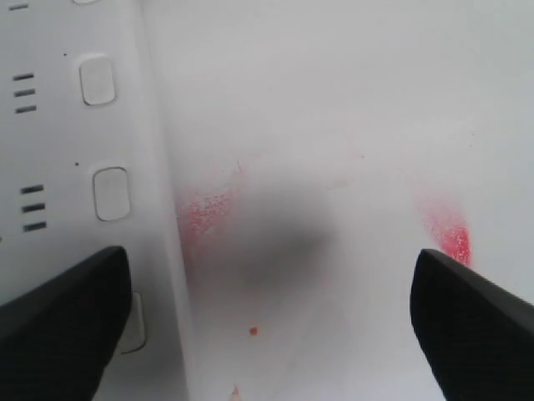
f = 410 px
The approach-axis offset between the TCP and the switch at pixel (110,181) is 3 cm.
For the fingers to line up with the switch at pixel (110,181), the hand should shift 5 cm to the left.
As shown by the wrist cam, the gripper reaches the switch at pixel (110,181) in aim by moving up.
